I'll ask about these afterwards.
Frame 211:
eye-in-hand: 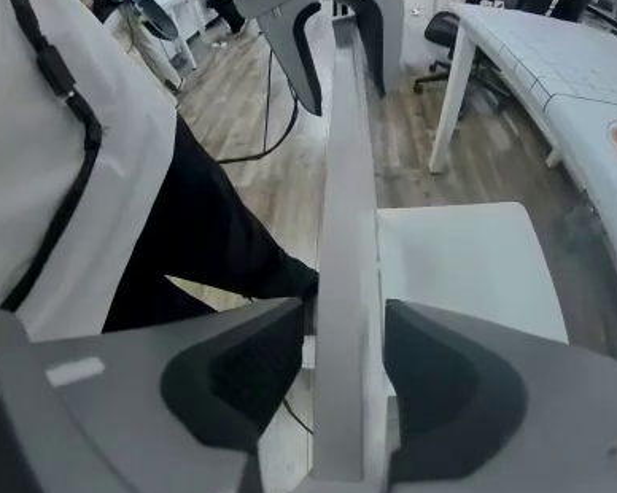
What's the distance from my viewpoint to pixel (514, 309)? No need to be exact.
40 centimeters.

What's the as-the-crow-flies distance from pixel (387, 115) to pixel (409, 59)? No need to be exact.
85 centimeters.

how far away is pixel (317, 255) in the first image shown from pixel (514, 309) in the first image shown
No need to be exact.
74 centimeters.

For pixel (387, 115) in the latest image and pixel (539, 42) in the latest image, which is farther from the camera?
Pixel (387, 115) in the latest image.

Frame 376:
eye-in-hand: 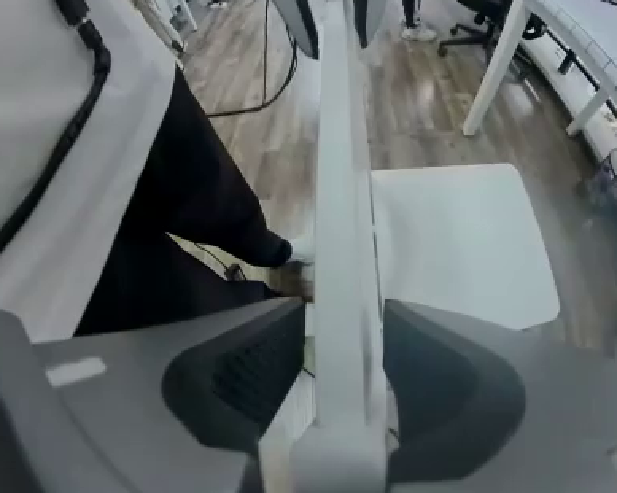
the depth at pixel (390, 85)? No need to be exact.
111 centimeters.

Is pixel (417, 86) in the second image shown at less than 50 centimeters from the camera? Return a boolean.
False

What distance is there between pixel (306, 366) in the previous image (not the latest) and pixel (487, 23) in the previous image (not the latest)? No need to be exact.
116 centimeters.

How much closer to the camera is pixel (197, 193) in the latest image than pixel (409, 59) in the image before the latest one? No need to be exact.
114 centimeters.

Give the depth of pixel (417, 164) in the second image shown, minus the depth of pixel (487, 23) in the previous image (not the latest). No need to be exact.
66 centimeters.

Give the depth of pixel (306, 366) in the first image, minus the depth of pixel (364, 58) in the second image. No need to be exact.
-37 centimeters.

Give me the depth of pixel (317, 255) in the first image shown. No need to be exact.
102 centimeters.

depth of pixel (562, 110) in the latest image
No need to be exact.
82 centimeters.

